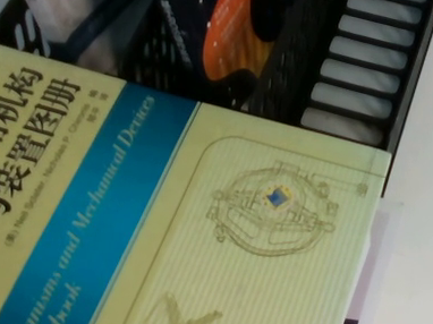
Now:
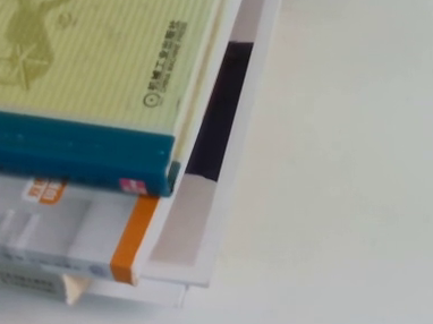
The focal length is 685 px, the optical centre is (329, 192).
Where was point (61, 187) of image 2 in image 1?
out of view
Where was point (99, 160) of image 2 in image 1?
out of view
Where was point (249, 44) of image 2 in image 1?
[356, 321]
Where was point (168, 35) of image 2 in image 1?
out of view
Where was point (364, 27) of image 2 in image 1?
out of view
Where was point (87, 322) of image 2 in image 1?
out of view
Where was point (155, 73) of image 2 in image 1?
out of view
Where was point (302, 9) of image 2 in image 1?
[401, 248]
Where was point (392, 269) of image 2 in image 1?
out of view
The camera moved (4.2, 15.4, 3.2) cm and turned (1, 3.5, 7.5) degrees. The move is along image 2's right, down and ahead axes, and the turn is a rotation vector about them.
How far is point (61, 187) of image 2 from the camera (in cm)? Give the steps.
Match in image 1: out of view, so can't triangulate
Estimated depth ≈ 26.9 cm
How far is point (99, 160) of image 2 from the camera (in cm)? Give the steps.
Match in image 1: out of view, so can't triangulate
Estimated depth ≈ 25.5 cm
